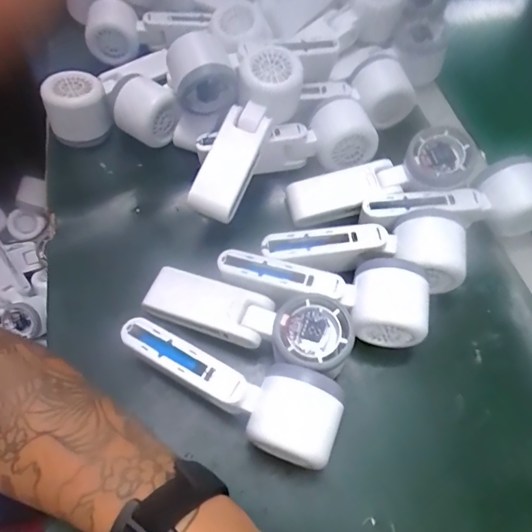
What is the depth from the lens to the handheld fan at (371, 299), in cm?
34.5
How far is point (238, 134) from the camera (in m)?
0.363
